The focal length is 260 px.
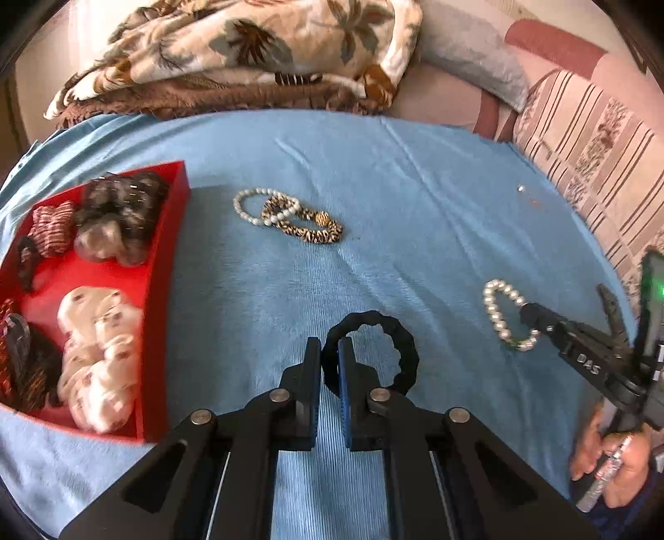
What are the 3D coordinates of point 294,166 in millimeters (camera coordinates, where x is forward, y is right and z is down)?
(272, -41, -129)

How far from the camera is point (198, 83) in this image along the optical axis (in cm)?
32.1

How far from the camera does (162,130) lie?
12.00 inches

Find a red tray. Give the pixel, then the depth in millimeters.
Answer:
(164,258), 154 millimeters

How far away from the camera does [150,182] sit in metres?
0.161

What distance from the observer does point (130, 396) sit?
8.7 cm

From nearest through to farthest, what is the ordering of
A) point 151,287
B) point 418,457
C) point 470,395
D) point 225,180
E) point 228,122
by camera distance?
point 418,457, point 151,287, point 470,395, point 225,180, point 228,122

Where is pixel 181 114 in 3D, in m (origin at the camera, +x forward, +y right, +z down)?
(0.349, -0.282, -0.311)

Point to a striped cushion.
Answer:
[589,137]

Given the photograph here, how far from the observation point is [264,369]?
144 mm

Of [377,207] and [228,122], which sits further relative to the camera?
[228,122]

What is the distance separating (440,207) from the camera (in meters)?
0.274

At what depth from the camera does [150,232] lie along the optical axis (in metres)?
0.160

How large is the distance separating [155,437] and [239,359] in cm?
7.3

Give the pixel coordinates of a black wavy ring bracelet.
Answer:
(399, 345)

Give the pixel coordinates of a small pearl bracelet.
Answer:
(249, 206)

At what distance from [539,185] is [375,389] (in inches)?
25.39

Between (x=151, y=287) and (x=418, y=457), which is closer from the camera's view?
(x=418, y=457)

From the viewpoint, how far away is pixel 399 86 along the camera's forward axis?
0.418 m

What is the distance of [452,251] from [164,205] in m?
0.265

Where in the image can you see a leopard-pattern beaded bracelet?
(309, 227)

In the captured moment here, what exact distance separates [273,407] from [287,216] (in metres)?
0.166
